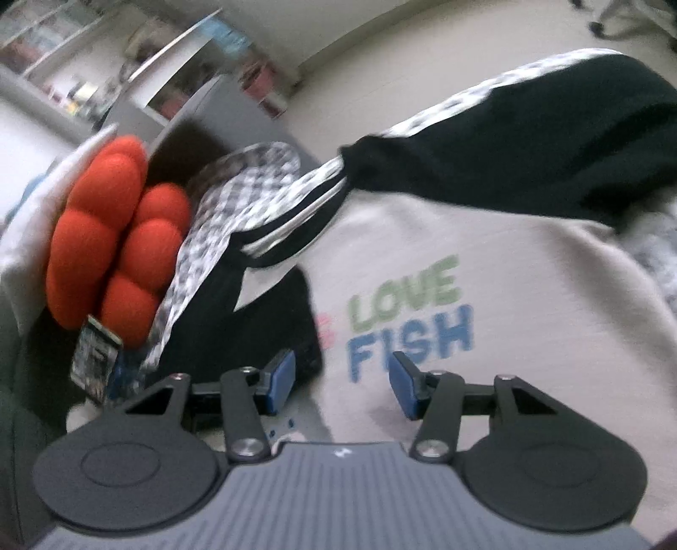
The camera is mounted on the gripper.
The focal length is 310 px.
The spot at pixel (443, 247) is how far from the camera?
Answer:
18.5 cm.
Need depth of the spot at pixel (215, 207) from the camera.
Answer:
47.9 cm.
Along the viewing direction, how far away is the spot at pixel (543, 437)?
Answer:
5.0 cm.
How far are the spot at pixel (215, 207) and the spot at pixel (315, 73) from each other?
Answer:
162.0 cm.
